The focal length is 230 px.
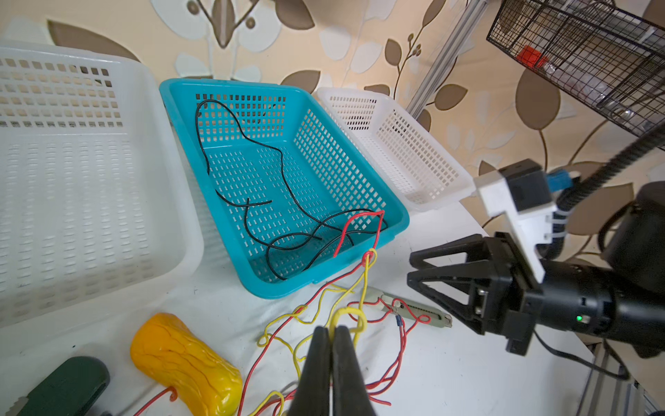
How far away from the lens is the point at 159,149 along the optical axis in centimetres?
27.6

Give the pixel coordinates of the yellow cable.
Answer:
[343, 310]

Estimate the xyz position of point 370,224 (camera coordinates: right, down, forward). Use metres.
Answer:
(0.067, 0.027, 0.401)

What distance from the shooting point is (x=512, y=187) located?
7.30 inches

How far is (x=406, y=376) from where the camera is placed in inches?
12.48

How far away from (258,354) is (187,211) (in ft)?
0.56

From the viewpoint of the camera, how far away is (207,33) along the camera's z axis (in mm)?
390

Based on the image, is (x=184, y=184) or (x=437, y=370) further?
(x=437, y=370)

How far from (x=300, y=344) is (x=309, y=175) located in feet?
0.95

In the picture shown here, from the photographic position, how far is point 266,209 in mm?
394

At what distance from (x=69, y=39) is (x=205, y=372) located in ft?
1.48

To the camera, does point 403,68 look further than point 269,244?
Yes

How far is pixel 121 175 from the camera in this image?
332 millimetres

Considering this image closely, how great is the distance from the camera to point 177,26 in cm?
36.5

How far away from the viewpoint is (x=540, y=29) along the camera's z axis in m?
0.49

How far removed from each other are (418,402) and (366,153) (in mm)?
355

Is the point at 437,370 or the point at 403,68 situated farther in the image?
the point at 403,68

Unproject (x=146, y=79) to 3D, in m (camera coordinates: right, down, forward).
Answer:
(-0.260, -0.167, 0.325)
